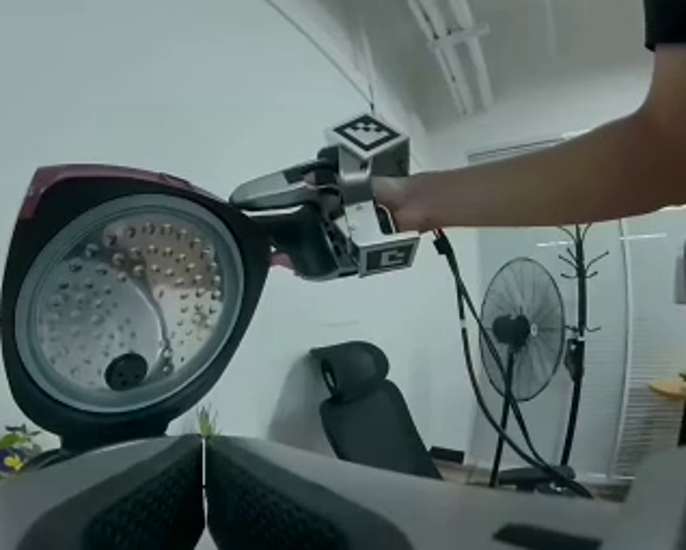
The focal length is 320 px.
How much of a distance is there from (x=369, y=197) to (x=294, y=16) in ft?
4.009

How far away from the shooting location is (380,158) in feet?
1.102

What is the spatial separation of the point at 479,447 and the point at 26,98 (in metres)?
3.342

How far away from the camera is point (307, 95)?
3.645 ft

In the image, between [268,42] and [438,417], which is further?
[438,417]

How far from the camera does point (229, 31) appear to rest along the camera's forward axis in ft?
2.525

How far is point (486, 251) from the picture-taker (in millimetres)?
2752

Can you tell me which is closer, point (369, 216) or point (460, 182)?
point (369, 216)

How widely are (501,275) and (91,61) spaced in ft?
8.726

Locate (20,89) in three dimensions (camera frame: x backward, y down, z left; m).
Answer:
(-0.295, -0.311, 0.464)

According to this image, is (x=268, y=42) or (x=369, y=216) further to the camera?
(x=268, y=42)

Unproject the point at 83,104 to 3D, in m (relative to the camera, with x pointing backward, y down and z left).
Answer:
(-0.398, -0.311, 0.415)

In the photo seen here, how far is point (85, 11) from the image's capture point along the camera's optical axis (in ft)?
1.274

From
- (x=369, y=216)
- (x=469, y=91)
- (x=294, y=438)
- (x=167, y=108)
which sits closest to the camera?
(x=369, y=216)

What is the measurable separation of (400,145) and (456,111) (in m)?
3.067

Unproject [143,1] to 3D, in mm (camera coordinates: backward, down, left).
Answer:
(-511, -639, 379)

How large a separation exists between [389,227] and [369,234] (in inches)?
0.94

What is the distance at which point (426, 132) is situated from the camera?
117.42 inches

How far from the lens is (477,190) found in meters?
0.358

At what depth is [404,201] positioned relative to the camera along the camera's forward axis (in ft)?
1.142

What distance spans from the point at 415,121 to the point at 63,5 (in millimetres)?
2677

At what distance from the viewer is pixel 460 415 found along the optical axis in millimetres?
2817

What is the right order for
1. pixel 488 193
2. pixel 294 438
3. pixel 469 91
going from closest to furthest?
pixel 488 193 → pixel 294 438 → pixel 469 91
